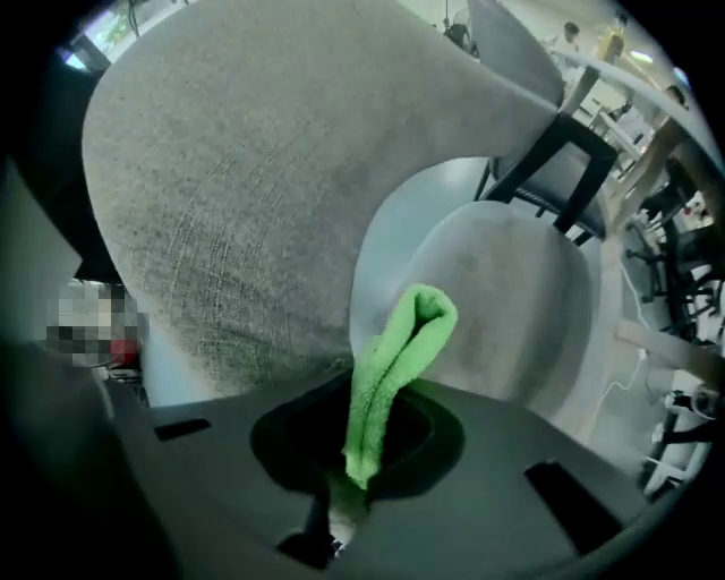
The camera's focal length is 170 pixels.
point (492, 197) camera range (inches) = 11.4
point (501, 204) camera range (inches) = 10.1
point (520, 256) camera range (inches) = 8.8
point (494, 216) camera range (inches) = 9.9
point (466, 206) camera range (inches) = 10.7
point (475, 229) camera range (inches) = 10.0
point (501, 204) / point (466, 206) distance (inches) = 3.1
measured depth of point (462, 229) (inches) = 10.3
